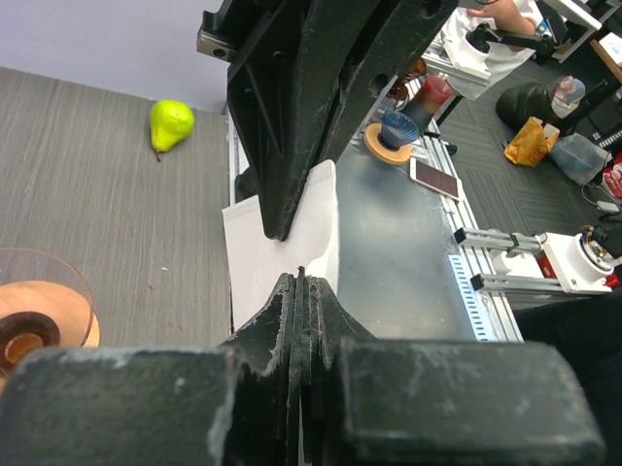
- TCP to the paper @ (258, 257) along tool axis: 3.7 cm.
- left or right the paper @ (258, 257): Left.
